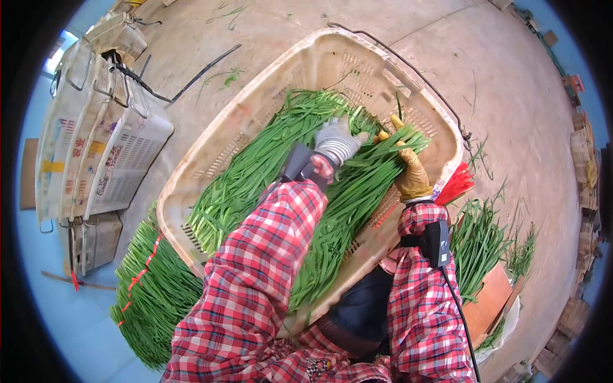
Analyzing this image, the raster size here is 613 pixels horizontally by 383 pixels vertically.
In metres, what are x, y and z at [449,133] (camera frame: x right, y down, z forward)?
(0.317, -0.142, 0.370)

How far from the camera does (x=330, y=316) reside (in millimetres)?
347

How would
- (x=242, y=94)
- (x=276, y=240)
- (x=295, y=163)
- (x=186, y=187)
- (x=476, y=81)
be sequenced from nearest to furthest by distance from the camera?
(x=276, y=240), (x=295, y=163), (x=242, y=94), (x=186, y=187), (x=476, y=81)

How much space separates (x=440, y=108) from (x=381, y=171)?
0.744 feet

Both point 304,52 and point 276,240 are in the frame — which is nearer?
point 276,240

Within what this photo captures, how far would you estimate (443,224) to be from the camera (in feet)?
0.796

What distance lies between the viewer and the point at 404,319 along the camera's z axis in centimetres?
22.4

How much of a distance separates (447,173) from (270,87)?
44.5 centimetres

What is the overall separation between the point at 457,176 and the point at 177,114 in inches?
44.47

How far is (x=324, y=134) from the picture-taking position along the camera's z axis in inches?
15.80

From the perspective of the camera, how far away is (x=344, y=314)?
0.318 m

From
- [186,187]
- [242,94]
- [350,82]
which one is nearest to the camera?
[242,94]

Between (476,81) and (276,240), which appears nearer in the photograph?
(276,240)

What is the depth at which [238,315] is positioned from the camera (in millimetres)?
170

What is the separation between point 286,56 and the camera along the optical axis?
1.169 feet

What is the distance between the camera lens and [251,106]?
41.1cm

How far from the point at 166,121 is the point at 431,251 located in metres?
0.974

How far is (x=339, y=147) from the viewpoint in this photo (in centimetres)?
37.0

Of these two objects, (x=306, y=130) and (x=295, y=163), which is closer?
(x=295, y=163)

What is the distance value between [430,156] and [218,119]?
0.552 meters

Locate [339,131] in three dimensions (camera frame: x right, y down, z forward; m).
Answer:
(0.049, -0.126, 0.385)

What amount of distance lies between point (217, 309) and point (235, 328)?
0.092 ft

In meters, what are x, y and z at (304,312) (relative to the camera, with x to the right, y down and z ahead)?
(-0.026, 0.268, 0.383)
